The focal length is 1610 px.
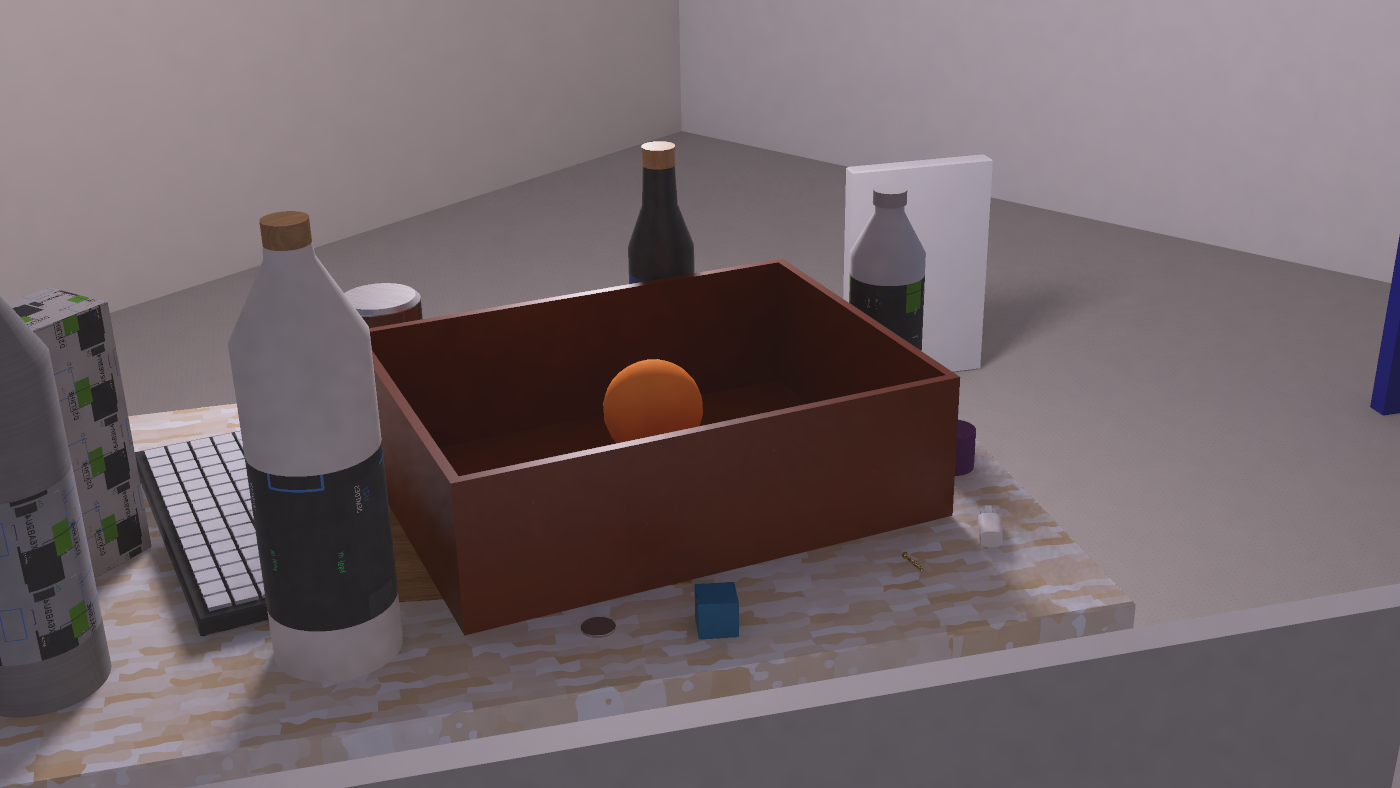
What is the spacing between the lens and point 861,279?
4.686 ft

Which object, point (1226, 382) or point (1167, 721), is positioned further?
point (1226, 382)

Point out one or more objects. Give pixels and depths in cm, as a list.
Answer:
- plug (990, 527): 122.9 cm
- coin (598, 627): 113.3 cm

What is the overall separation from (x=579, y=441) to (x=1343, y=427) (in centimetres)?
253.7

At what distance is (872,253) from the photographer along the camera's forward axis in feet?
4.64

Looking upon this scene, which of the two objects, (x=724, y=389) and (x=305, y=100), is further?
(x=305, y=100)

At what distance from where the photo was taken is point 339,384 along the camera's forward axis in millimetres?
1003

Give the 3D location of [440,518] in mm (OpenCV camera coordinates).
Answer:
(-182, 87, 1129)

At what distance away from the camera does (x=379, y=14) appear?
4.60 m

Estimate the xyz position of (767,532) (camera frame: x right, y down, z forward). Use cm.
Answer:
(5.0, 10.4, 120.4)

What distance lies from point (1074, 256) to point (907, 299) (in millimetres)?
3174

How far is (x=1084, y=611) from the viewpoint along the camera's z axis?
114.7 centimetres

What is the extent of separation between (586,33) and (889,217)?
400.4 centimetres

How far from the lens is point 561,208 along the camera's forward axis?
4.94 meters

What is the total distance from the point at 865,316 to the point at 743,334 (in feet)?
0.56

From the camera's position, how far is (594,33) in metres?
5.28

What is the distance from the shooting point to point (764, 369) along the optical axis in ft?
4.93
